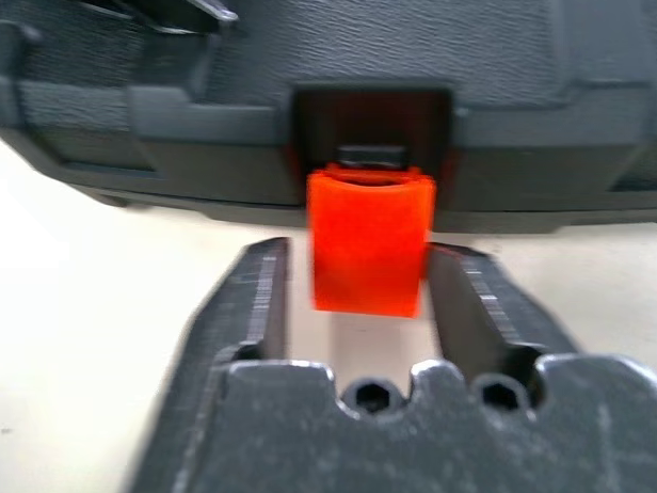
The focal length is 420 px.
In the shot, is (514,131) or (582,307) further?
(582,307)

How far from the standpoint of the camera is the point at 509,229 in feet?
0.395

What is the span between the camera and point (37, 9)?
10.8 cm

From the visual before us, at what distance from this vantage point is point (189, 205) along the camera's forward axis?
0.413 feet

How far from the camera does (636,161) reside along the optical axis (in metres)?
0.089

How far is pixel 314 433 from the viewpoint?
50 mm

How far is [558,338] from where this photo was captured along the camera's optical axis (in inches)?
2.61

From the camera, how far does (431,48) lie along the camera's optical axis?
87 millimetres

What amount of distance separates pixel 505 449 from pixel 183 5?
0.103 meters

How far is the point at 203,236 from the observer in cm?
14.4

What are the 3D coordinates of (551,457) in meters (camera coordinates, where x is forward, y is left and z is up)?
(0.048, -0.026, -0.024)

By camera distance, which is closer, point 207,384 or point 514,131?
point 207,384

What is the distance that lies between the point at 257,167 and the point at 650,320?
112 millimetres

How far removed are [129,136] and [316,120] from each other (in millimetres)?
44

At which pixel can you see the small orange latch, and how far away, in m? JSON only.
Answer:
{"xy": [369, 238], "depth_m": 0.107}

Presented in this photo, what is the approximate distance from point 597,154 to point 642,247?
5.2 centimetres

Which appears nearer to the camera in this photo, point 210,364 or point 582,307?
point 210,364

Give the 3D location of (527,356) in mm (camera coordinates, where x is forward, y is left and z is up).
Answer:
(66, -31, -17)
